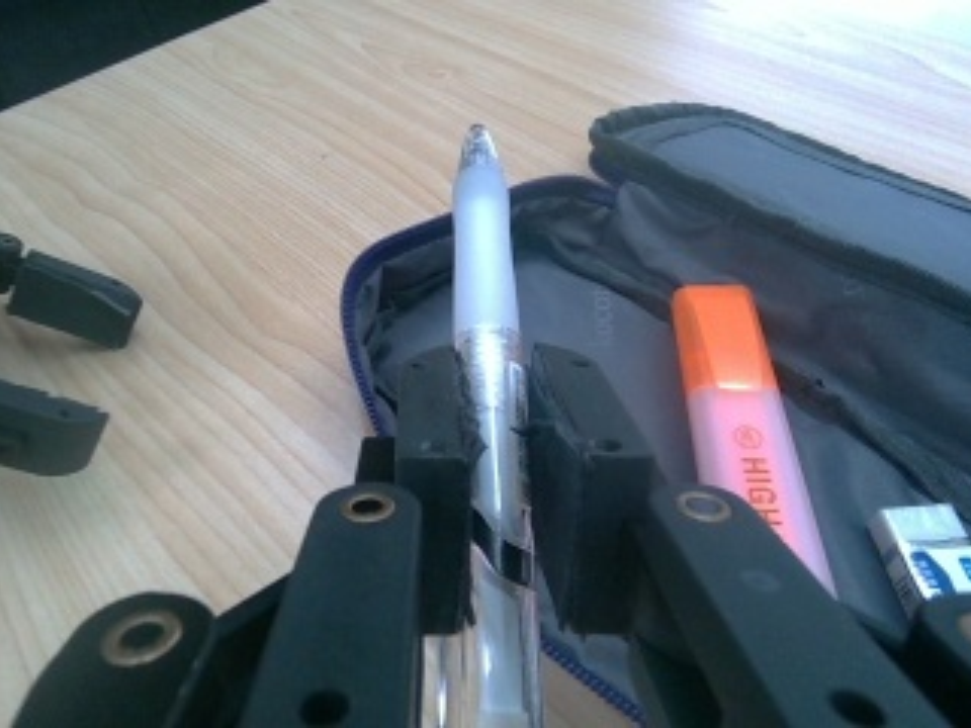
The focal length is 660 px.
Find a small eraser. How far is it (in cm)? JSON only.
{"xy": [933, 553], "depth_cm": 15.7}
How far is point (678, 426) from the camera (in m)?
0.20
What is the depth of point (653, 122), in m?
0.28
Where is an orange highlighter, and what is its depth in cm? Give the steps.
Pixel: (729, 395)
Opposite edges: (695, 456), (789, 430)
Span in pixels = sqrt((789 - 695)^2 + (456 - 430)^2) = 98 px
Real span: about 2.5 cm
Distance = focal length * real span / span in pixels = 660 * 2.5 / 98 = 16.8 cm
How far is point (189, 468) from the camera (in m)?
0.21
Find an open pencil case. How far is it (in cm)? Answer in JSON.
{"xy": [860, 213], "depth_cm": 22.0}
